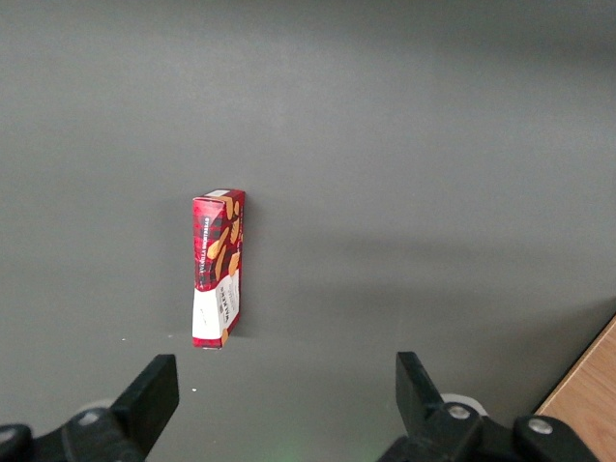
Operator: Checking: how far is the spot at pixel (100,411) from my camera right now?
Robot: 9.9 cm
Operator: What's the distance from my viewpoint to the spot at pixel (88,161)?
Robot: 52.7 cm
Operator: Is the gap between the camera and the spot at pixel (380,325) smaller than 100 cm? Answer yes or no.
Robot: yes
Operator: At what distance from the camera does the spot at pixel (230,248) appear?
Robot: 50.9 cm
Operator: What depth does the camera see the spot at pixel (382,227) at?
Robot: 54.4 cm
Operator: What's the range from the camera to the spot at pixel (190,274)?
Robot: 57.7 cm
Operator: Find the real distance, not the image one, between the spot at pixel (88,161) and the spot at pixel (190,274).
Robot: 21.4 cm
